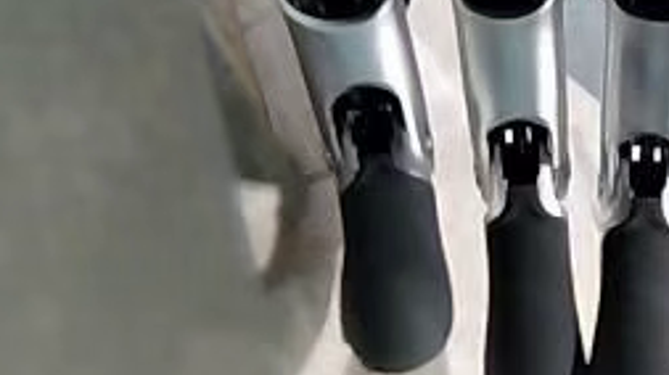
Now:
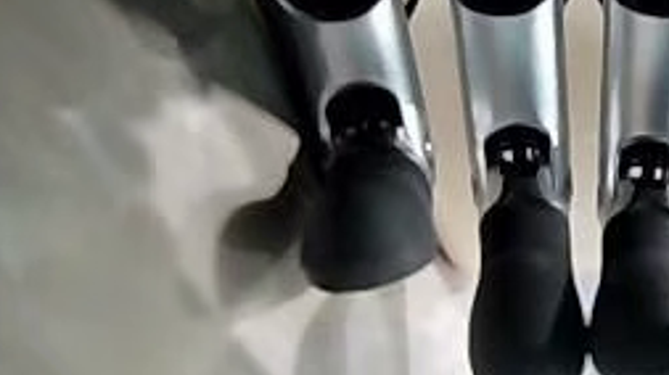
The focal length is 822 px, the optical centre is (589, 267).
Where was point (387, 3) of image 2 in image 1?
on the gripper
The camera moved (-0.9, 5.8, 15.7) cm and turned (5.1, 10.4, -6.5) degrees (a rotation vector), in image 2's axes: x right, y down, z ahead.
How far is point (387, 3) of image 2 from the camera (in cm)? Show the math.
Match in image 1: it moves with the camera, so can't triangulate
Depth by eye ≈ 11.7 cm
